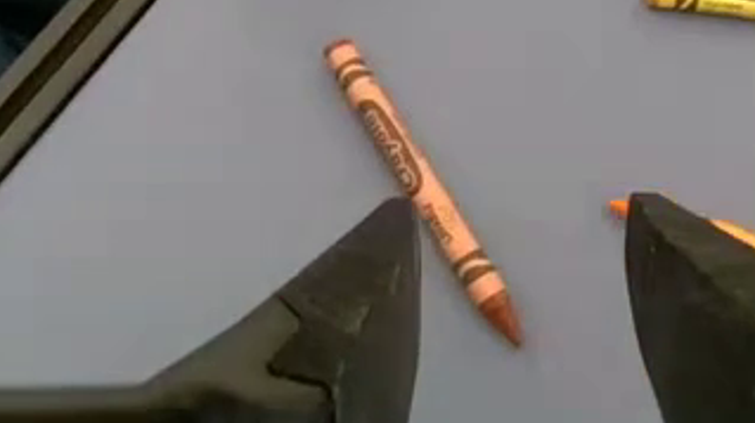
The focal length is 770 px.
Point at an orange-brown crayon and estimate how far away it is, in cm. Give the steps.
Pixel: (405, 159)
Edges: (332, 43), (519, 341)
Size in the image = √((519 - 332)² + (341 - 43)²) = 352 px
Actual size ≈ 9.2 cm
Depth = focal length · actual size / size in the image = 770 · 9.2 / 352 = 20.1 cm
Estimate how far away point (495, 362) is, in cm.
18.1
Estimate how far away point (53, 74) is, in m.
0.213
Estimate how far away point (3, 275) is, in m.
0.191
